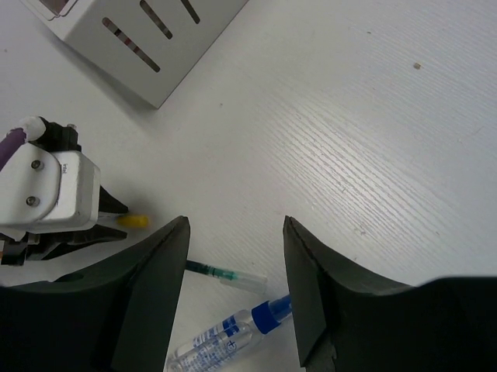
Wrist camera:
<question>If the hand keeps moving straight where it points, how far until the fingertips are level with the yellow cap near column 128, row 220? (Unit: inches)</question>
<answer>~3.7 inches</answer>
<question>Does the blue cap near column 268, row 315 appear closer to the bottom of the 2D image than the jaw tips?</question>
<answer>yes</answer>
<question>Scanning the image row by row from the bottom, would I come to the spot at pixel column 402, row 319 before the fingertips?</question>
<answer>yes</answer>
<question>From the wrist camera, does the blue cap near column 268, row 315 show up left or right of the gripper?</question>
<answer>right</answer>
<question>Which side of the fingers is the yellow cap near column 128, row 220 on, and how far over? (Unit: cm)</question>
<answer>left by 12.1 centimeters</answer>
